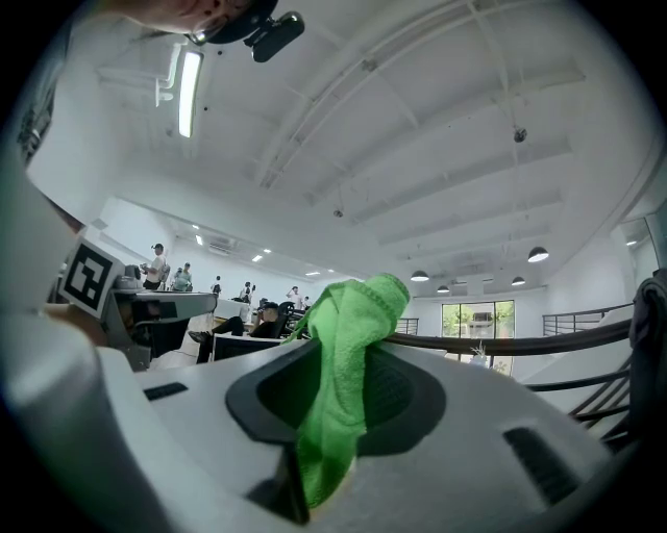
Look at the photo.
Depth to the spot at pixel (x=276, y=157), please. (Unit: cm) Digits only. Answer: 230.3
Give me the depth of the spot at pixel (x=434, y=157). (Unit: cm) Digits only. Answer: 214.2
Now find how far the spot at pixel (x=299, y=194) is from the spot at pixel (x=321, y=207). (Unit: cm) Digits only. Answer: 66.0
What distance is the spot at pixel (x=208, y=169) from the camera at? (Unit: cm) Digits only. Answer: 238.3
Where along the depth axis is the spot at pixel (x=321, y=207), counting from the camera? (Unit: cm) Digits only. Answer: 385.5
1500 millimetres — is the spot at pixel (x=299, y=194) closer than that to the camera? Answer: No
